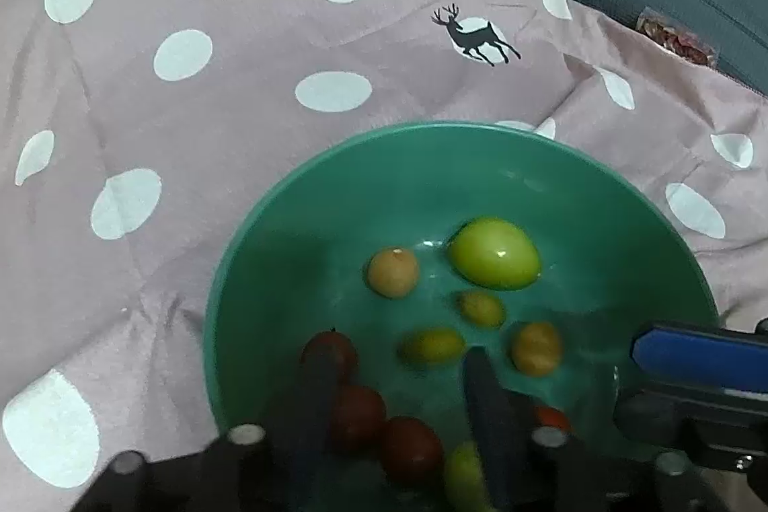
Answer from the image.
1. Sweeping your eyes across from the right edge, would the green bowl near (617, 271) be seen after or before the midpoint?
before
2. With col = 1 - int(2 * x / width), which index would the green bowl near (617, 271) get, column 1 or column 0?
column 0
